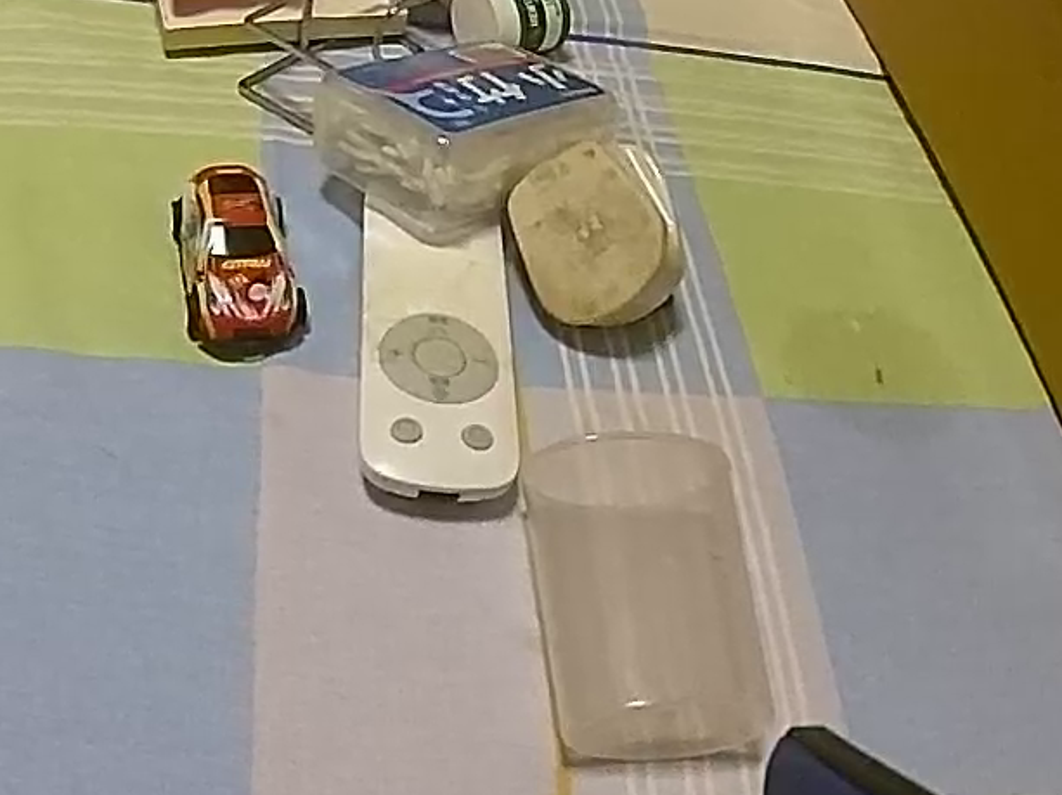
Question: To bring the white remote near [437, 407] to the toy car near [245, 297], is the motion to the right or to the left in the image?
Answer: Left.

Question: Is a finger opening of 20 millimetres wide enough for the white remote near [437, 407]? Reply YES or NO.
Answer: NO.

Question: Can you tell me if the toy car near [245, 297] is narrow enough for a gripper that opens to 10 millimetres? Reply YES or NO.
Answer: NO.

